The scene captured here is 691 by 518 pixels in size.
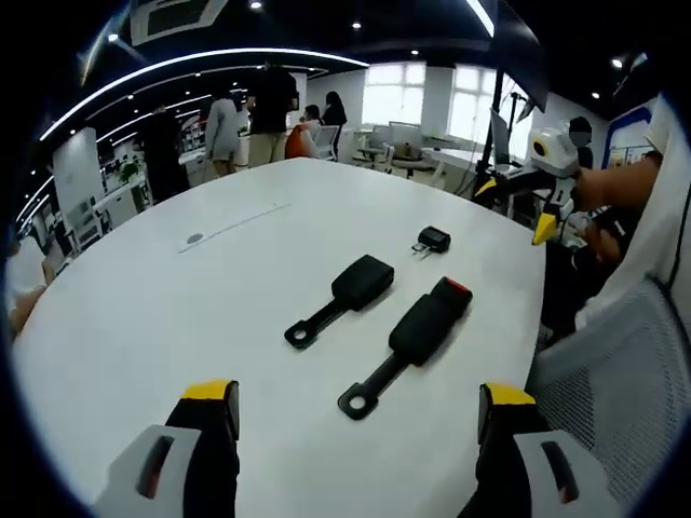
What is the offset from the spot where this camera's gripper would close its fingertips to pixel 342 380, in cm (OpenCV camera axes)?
(-1.4, 3.9, 8.3)

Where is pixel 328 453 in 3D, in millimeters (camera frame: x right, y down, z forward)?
(-20, 142, 142)

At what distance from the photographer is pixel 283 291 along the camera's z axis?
0.283 metres

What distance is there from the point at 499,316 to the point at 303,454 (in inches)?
11.26

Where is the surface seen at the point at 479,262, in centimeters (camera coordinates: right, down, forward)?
(22.3, -2.3, 36.4)

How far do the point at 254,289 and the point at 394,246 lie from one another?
0.235 m

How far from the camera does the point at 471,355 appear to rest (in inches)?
8.74

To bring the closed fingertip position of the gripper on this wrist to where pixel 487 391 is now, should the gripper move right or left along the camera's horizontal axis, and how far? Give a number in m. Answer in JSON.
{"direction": "right", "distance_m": 0.060}

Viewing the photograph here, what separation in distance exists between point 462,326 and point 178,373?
1.081 feet

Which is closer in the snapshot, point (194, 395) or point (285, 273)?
point (194, 395)

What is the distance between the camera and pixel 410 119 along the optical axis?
12.621 feet

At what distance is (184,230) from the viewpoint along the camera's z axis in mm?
404

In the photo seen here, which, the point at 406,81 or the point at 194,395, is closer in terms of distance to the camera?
the point at 194,395

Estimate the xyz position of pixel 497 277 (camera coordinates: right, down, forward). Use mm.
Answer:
(242, 4, 335)

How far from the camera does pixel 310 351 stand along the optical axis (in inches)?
8.69

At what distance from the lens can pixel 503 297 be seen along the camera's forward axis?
0.976 feet

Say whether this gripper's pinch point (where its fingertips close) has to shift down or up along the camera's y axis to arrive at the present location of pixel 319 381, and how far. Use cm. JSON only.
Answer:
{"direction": "down", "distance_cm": 4.0}

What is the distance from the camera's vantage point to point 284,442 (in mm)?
144

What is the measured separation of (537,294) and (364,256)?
1.024 ft

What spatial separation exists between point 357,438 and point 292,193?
56.6 centimetres

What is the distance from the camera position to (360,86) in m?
3.890

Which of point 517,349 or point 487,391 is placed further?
point 517,349

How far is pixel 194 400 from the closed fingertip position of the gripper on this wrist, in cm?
8.5

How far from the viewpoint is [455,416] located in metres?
0.169

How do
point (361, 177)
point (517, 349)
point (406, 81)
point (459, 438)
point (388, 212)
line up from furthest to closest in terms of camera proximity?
point (406, 81) → point (361, 177) → point (388, 212) → point (517, 349) → point (459, 438)

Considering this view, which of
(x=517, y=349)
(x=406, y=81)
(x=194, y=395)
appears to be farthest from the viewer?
(x=406, y=81)

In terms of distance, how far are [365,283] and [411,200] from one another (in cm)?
39.3
